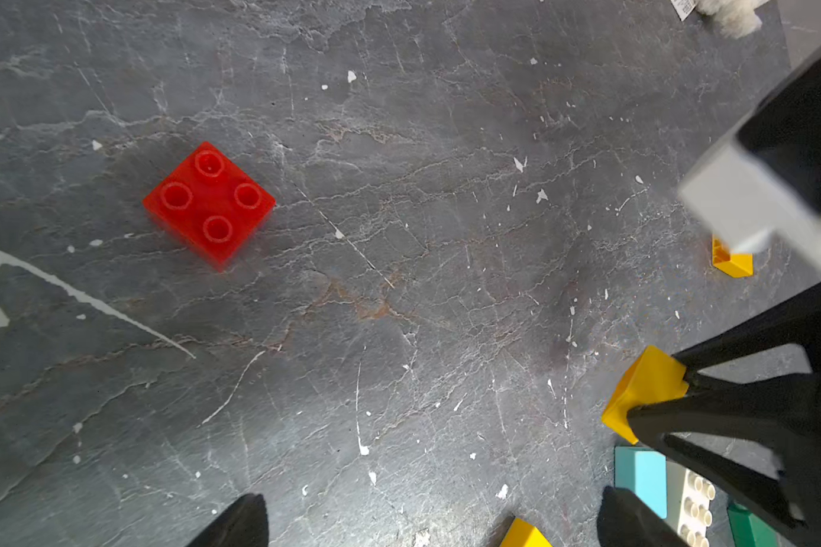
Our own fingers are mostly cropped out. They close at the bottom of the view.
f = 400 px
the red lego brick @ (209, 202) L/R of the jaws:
Left
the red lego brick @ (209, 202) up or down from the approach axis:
Up
